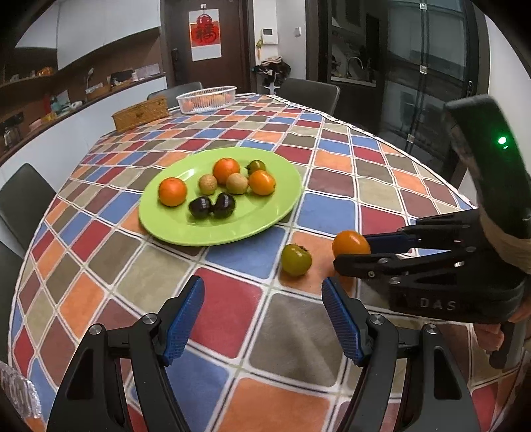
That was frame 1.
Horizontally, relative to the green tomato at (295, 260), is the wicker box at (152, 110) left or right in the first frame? Left.
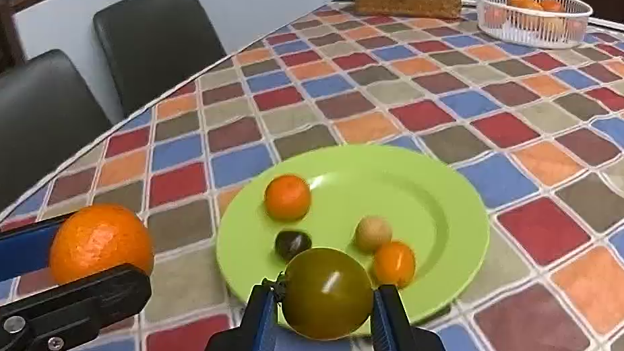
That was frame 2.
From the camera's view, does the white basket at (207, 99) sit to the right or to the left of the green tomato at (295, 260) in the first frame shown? Left.
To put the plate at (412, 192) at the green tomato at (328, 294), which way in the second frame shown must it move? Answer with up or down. Down.
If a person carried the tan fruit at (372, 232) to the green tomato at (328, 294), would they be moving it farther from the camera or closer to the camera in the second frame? Closer.
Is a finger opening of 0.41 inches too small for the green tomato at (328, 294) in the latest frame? Yes.
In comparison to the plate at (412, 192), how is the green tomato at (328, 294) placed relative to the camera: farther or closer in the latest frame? Closer.
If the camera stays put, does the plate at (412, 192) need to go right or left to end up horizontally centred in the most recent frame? Left.
